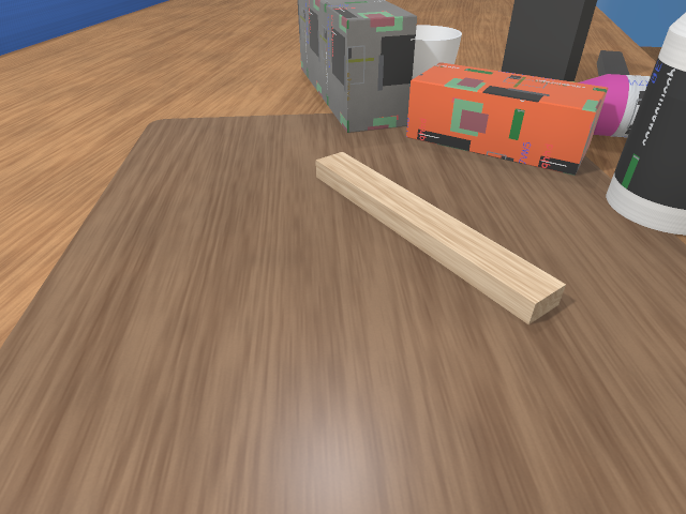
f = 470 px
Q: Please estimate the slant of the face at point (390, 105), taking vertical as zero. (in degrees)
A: 0°
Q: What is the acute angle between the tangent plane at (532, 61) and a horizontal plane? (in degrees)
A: 90°
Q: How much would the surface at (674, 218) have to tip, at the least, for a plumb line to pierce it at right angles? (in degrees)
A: 90°
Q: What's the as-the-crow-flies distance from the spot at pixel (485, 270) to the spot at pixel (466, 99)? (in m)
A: 0.157 meters
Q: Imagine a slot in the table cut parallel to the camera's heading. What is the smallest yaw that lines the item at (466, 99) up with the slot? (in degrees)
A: 58°
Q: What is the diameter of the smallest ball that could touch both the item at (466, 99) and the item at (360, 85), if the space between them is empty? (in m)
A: 0.008 meters
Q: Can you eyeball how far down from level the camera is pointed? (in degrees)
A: 37°
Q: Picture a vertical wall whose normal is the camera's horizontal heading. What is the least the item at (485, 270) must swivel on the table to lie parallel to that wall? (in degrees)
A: 55°
